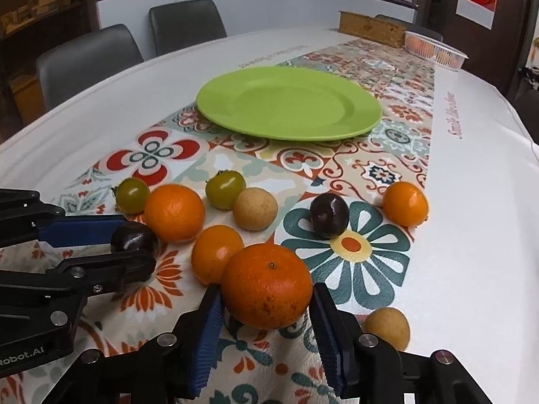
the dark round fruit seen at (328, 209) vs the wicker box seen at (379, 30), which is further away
the wicker box
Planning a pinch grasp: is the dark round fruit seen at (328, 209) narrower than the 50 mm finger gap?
yes
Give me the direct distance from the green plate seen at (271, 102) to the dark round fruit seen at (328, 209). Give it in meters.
about 0.195 m
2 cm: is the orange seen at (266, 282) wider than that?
yes
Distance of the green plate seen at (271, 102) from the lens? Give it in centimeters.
about 30.1 cm
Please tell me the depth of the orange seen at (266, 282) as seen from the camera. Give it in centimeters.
about 10.5 cm
